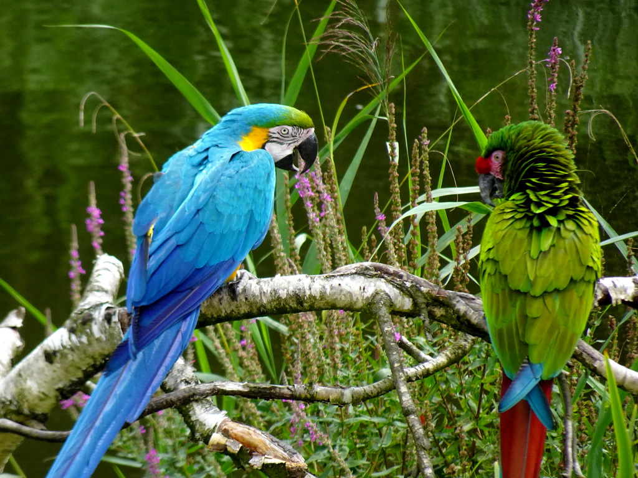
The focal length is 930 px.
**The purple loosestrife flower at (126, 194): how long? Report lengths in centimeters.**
around 18 centimeters

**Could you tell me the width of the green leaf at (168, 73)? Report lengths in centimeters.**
around 2 centimeters

